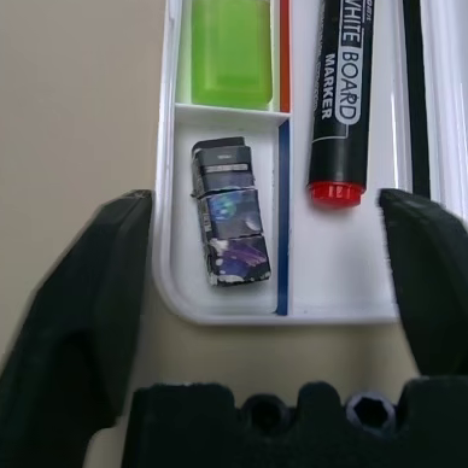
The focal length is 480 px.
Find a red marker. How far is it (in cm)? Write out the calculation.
Position in the image: (341, 86)
Endpoints: (318, 46), (371, 50)
Size in pixels = √((371 − 318)² + (50 − 46)²) = 53 px
True size ≈ 1.7 cm
Distance from the camera = focal length × true size / size in pixels = 480 × 1.7 / 53 = 15.4 cm
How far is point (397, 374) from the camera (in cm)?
15.3
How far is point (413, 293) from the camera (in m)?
0.099
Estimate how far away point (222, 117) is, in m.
0.147
